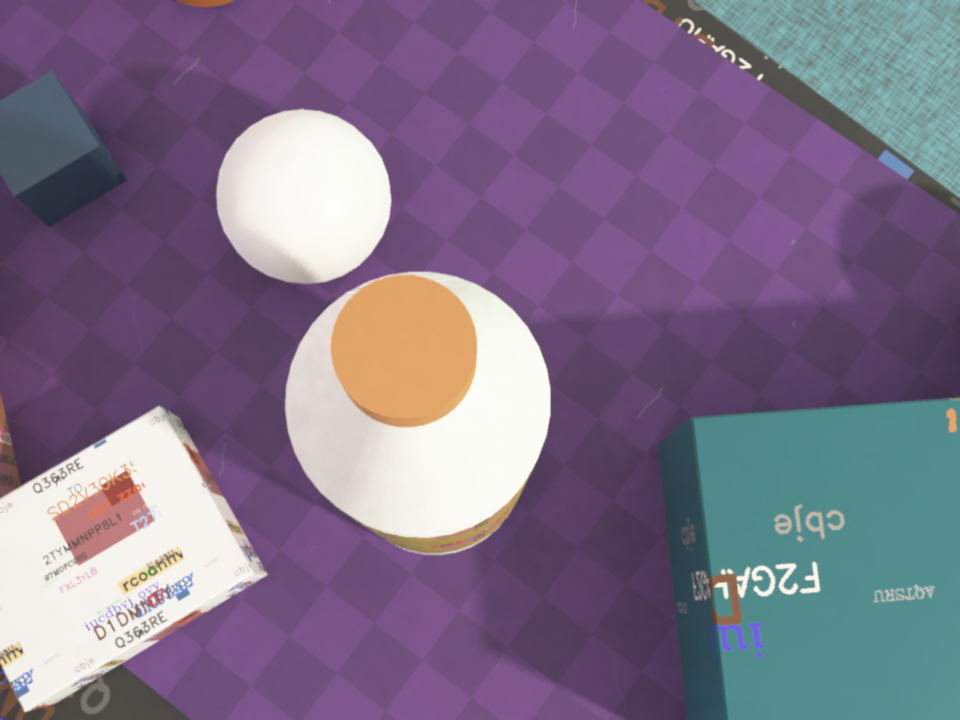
Checking: how far is the bottle at column 417, row 382 from the cube at column 52, row 151? Report lengths in inches. Return JSON. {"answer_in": 10.2}
How far does the camera sit from the box at column 112, row 557? Report lengths in inches. Return JSON. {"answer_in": 16.0}
Distance of the bottle at column 417, row 382 from the lens? Report lengths in inches. Return JSON. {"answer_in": 9.2}
What distance is there between the ball at column 303, row 196 and the box at column 112, row 557? Report lengths in inches. Return JSON. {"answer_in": 5.7}
